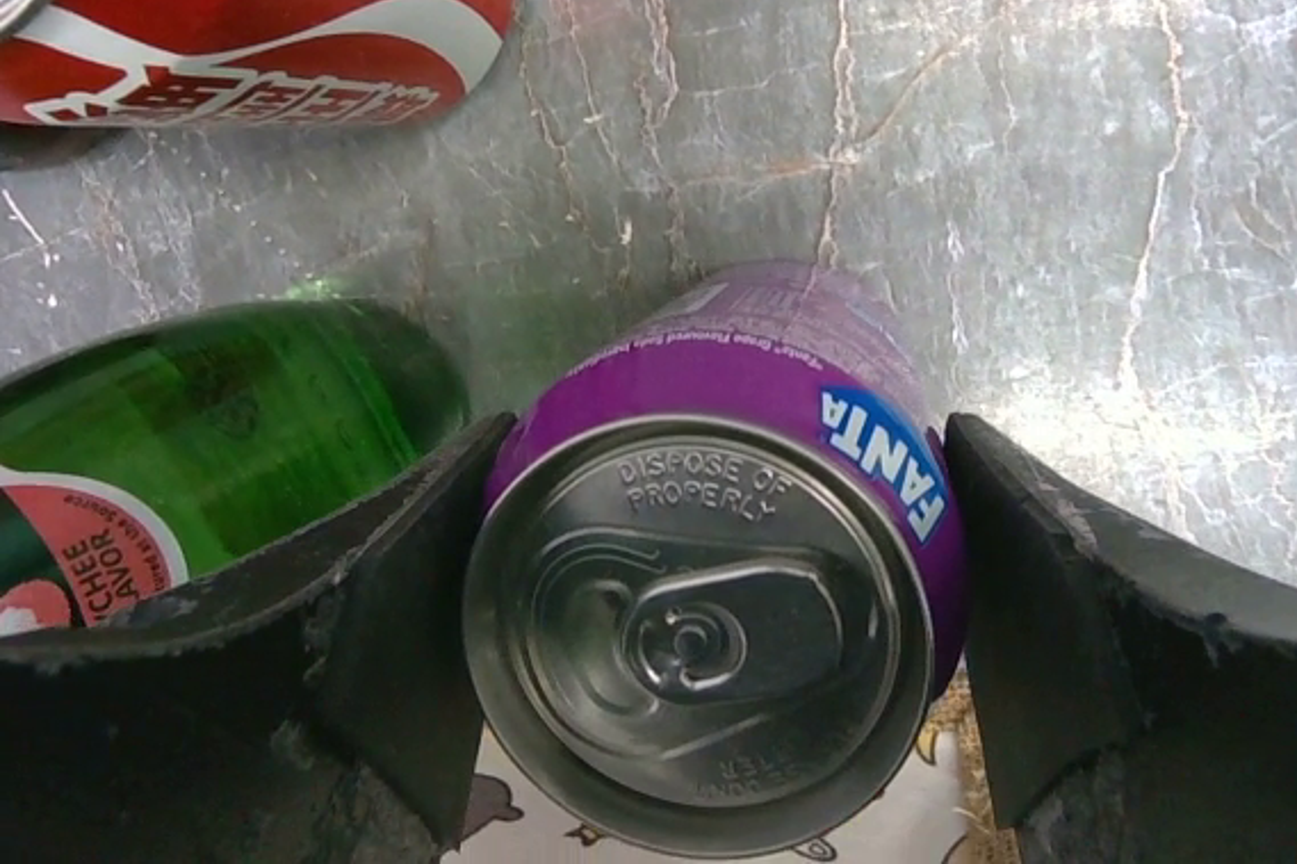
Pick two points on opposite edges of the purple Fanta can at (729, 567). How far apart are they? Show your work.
True size ≈ 6.0 cm
Edges: (471, 657), (949, 492)
Size in the image = sqrt((949 - 471)^2 + (657 - 492)^2) = 506 px
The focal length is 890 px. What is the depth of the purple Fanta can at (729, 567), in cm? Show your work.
Distance from the camera = focal length * true size / size in the image = 890 * 6.0 / 506 = 10.6 cm
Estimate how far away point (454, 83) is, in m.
0.19
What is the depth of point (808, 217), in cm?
20.4
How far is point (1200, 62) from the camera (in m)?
0.19
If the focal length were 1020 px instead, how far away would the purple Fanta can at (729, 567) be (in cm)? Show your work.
Distance from the camera = focal length * true size / size in the image = 1020 * 6.0 / 506 = 12.1 cm
